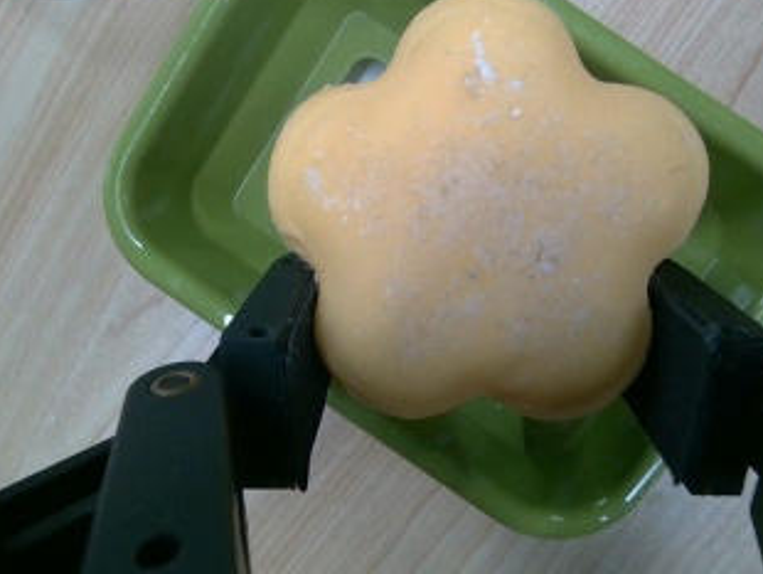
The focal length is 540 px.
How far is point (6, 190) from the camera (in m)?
0.150
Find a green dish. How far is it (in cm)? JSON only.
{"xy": [276, 40], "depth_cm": 11.9}
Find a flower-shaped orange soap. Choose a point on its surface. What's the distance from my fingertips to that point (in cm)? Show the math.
Where the fingertips would meet: at (463, 288), depth ≈ 11.2 cm
Flower-shaped orange soap: at (486, 185), depth ≈ 6.3 cm
Forward = object depth − fingertip depth = 6.3 − 11.2 = -4.9 cm
Right of the fingertips ≈ -0.2 cm
Down from the fingertips ≈ -1.3 cm
Straight-line distance = √(forward² + right² + down²) = √((-4.9)² + (-0.2)² + (-1.3)²) = 5.1 cm
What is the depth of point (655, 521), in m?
0.141
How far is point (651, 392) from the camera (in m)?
0.079
